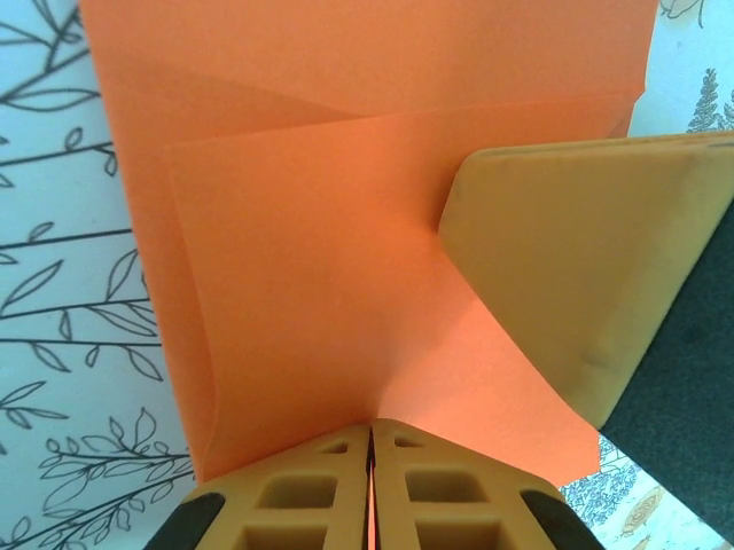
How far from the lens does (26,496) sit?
0.065 meters

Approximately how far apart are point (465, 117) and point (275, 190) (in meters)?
0.034

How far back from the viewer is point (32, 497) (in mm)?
66

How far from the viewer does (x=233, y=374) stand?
7.0 centimetres

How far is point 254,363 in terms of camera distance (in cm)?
7.2

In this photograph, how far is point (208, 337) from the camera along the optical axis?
6.6 cm

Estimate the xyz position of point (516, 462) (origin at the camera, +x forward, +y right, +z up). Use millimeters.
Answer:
(120, 41, -50)

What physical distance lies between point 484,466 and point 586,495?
0.124 meters

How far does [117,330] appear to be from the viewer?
0.204 feet

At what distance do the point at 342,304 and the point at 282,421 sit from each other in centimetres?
2.3

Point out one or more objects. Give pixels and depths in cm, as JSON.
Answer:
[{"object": "folded orange paper", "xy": [310, 264], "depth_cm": 6.9}]

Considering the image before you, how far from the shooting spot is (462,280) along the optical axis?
0.284 feet

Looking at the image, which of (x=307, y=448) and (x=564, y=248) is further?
(x=307, y=448)

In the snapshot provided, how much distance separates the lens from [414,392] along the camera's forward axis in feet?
0.303

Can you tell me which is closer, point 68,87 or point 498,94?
point 68,87

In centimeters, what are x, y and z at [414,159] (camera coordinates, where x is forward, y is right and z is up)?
(7.2, 0.8, 1.8)

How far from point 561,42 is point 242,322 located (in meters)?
0.073
